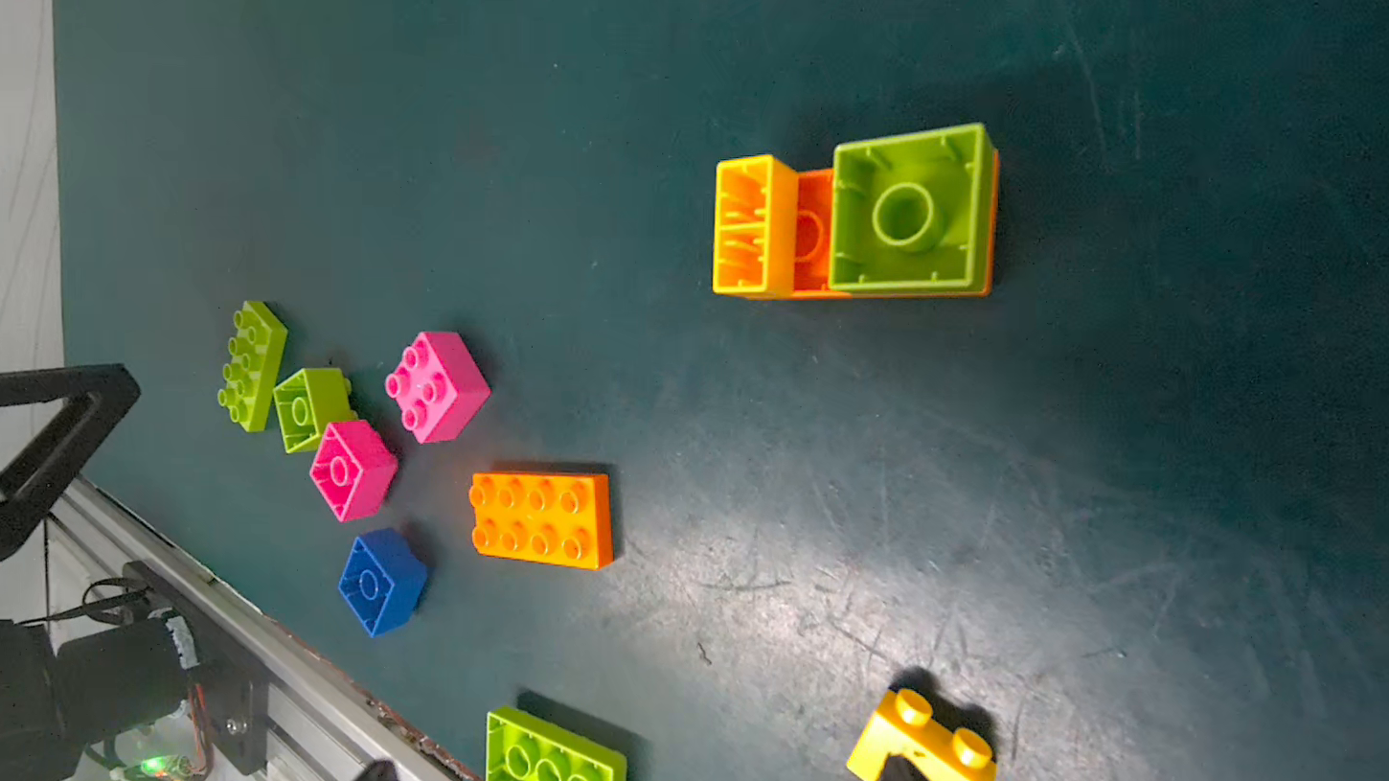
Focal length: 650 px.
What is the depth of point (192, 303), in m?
0.428
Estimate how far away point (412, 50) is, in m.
0.289
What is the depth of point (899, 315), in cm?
18.1
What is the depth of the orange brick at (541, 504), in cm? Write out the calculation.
Actual size ≈ 3.2 cm
Endpoints: (540, 561), (542, 473)
Size in pixels = √((542 - 540)² + (561 - 473)²) = 88 px
Depth = focal length · actual size / size in pixels = 650 · 3.2 / 88 = 23.6 cm
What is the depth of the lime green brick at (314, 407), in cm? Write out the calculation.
Actual size ≈ 3.3 cm
Endpoints: (305, 368), (322, 436)
Size in pixels = √((322 - 305)² + (436 - 368)²) = 70 px
Depth = focal length · actual size / size in pixels = 650 · 3.3 / 70 = 30.6 cm
